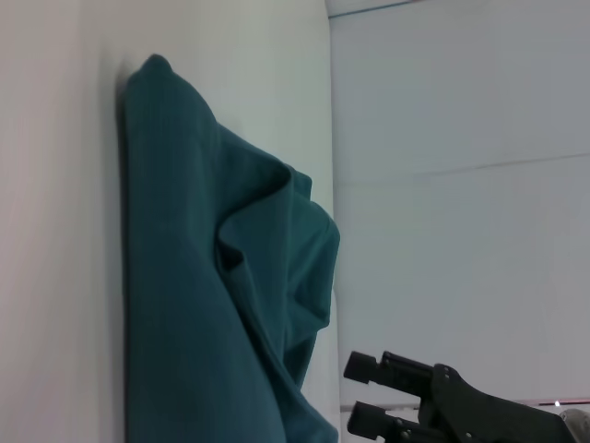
Pixel x=342, y=32 is further than pixel x=191, y=199 by how much?
1. 21.7 cm 2. 34.3 cm 3. 85.7 cm 4. 54.2 cm

3. 85.7 cm

What is the depth value of pixel x=116, y=181?
1. 25.4 cm 2. 10.2 cm 3. 6.4 cm 4. 16.1 cm

1. 25.4 cm

Which object, pixel x=137, y=137 or pixel x=397, y=106, has more distance to the camera?
1. pixel x=397, y=106 2. pixel x=137, y=137

1. pixel x=397, y=106

Camera distance of pixel x=424, y=331?
1. 83.5 cm 2. 247.0 cm 3. 143.6 cm 4. 48.6 cm

1. 83.5 cm

Let me know the depth of pixel x=457, y=165.
1. 190.2 cm 2. 45.6 cm 3. 388.5 cm 4. 93.1 cm

4. 93.1 cm

Taking depth into account, what's the distance between pixel x=191, y=199 and pixel x=397, y=106?
1. 82.1 cm 2. 54.4 cm 3. 36.0 cm

1. 82.1 cm

I'm wondering how far pixel x=342, y=32 is from pixel x=457, y=165.
1. 24.3 cm 2. 37.2 cm

2. 37.2 cm

Kindly provide the distance between pixel x=424, y=331 and pixel x=116, y=181.
1. 14.8 cm 2. 66.8 cm 3. 40.5 cm 4. 24.5 cm

2. 66.8 cm

